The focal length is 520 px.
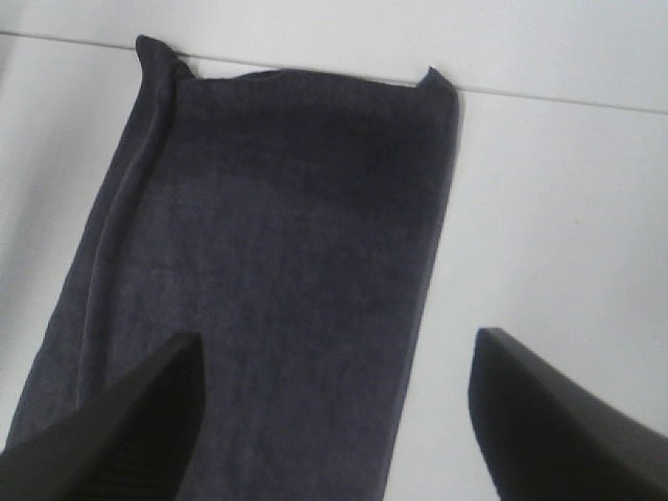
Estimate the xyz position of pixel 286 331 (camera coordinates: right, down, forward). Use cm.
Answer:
(-3.6, 7.6, 39.9)

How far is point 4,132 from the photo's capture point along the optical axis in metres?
0.51

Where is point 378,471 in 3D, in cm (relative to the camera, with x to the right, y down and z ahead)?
(3.1, 16.9, 37.1)

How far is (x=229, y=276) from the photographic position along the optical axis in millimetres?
417

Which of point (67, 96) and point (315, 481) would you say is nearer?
point (315, 481)

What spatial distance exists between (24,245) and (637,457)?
1.721ft

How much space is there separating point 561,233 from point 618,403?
0.12 m

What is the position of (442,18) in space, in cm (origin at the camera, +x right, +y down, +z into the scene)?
(8.5, -16.8, 41.3)

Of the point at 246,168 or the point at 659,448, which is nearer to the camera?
the point at 659,448

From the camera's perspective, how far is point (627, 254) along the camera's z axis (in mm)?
352

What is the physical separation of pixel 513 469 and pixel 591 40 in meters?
0.37

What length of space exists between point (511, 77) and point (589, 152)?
0.08 m

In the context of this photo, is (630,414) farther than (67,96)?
No

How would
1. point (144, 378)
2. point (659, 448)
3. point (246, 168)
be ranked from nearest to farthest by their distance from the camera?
point (659, 448) → point (144, 378) → point (246, 168)

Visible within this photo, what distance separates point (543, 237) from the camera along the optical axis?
0.37 metres

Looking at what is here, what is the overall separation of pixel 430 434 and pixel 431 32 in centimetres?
30.2

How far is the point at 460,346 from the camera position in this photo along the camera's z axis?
1.217 ft

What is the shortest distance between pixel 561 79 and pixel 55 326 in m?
0.46

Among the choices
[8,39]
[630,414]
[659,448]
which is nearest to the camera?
[659,448]

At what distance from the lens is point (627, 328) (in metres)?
0.35

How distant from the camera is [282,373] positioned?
39.7cm

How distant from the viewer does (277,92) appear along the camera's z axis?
43.2 cm

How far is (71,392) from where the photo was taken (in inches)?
17.29
